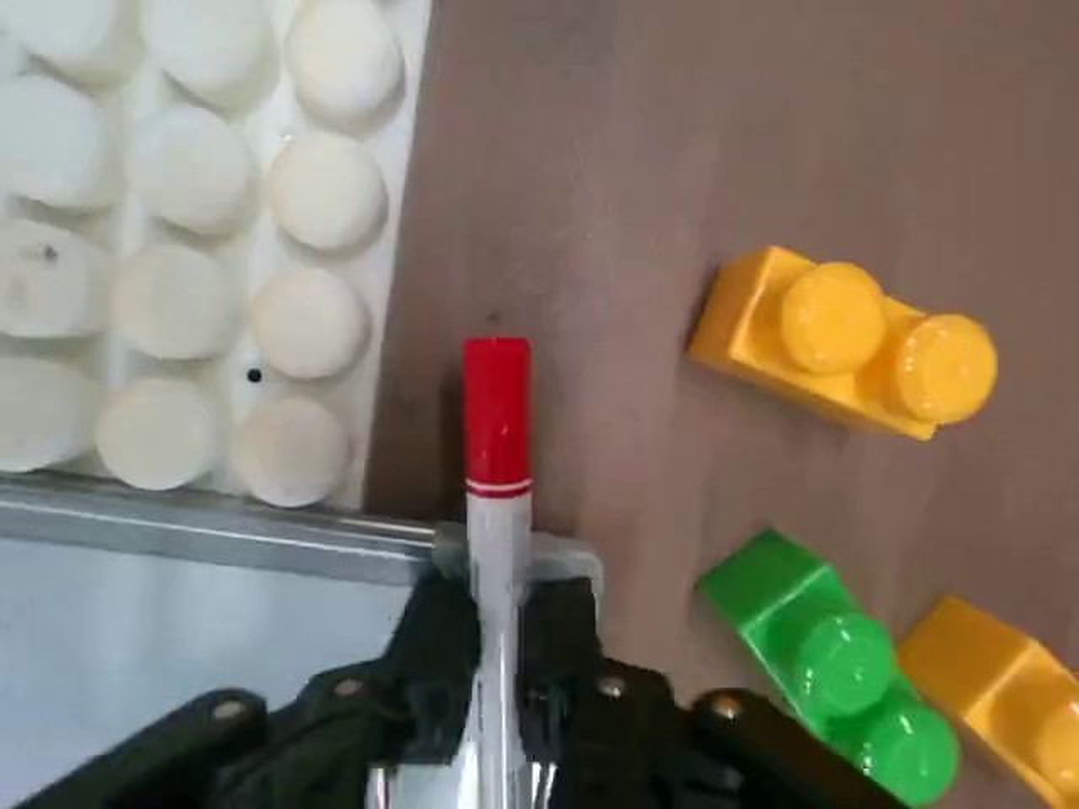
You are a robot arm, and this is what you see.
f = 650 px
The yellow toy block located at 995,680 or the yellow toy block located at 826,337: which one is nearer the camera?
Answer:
The yellow toy block located at 826,337
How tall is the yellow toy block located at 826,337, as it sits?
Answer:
55 mm
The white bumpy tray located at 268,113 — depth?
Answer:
157 mm
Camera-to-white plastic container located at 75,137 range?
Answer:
146 mm
